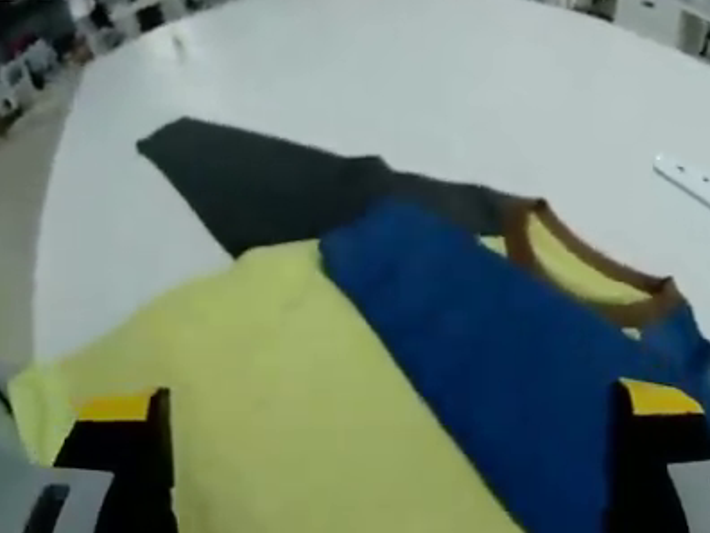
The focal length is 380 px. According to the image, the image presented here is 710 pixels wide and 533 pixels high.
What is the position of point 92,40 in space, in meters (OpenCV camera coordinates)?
(-4.024, -3.143, 3.880)

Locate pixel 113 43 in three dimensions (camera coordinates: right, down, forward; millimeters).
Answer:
(-3699, -3121, 4084)

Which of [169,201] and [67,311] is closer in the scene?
[67,311]

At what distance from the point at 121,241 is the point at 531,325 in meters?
0.350

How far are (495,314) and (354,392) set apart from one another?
0.094 metres

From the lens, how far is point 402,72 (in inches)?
18.52

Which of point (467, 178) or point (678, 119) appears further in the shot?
point (678, 119)

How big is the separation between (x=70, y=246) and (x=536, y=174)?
0.468m

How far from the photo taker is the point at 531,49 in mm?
508

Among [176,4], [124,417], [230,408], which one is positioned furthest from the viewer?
[176,4]

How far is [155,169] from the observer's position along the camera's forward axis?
390 millimetres

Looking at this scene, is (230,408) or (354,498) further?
(230,408)

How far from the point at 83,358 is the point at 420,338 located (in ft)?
0.812

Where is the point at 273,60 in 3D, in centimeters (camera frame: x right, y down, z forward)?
(-14.9, -35.2, 58.0)

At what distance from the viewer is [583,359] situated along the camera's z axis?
0.602ft

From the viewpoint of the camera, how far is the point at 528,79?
426mm

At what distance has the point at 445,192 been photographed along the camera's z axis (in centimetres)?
29.2

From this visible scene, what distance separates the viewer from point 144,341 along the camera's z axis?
0.234 metres

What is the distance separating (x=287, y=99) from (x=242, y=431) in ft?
1.328

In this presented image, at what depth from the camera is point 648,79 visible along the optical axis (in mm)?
416

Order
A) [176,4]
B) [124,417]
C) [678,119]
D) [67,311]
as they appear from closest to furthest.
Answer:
1. [124,417]
2. [67,311]
3. [678,119]
4. [176,4]

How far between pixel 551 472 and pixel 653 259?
0.181m

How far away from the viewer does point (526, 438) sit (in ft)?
0.541
